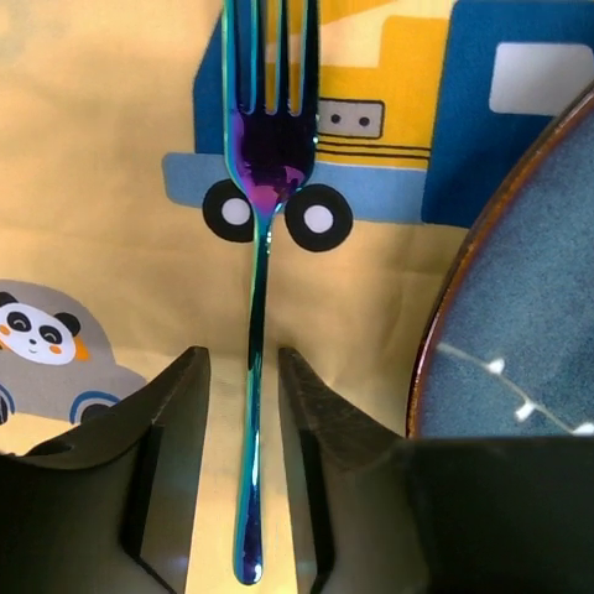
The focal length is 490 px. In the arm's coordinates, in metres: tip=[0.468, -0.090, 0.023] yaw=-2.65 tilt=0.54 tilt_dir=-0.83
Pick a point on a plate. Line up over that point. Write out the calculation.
Plate: pixel (537, 345)
Spot straight below the gripper: (241, 355)
Error right in the image: about 0.077 m
Error up in the image: about 0.015 m
Image right, in the arm's axes = (cos(yaw), sin(yaw)) = (cos(-2.65), sin(-2.65)) = (-0.882, -0.472)
Image up, in the arm's axes = (-sin(yaw), cos(yaw)) = (0.472, -0.882)
Move = error right * image right + error up * image up = 0.077 * (-0.882, -0.472) + 0.015 * (0.472, -0.882) = (-0.061, -0.050) m
New position = tip + move = (0.468, -0.090) + (-0.061, -0.050) = (0.407, -0.140) m
Distance to move = sqrt((-0.061)^2 + (-0.050)^2) = 0.079 m
Lined up already (within 0.02 m)? 0.079 >= 0.02, so no
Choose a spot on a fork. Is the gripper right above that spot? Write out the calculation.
Fork: pixel (271, 141)
Spot straight below the gripper: (241, 355)
Error right in the image: about 0.010 m
Error up in the image: about 0.063 m
Image right, in the arm's axes = (cos(yaw), sin(yaw)) = (cos(-2.65), sin(-2.65)) = (-0.882, -0.472)
Image up, in the arm's axes = (-sin(yaw), cos(yaw)) = (0.472, -0.882)
Move = error right * image right + error up * image up = 0.010 * (-0.882, -0.472) + 0.063 * (0.472, -0.882) = (0.021, -0.060) m
New position = tip + move = (0.468, -0.090) + (0.021, -0.060) = (0.489, -0.150) m
Distance to move = sqrt(0.021^2 + (-0.060)^2) = 0.064 m
Lined up (within 0.02 m)? 0.064 >= 0.02, so no
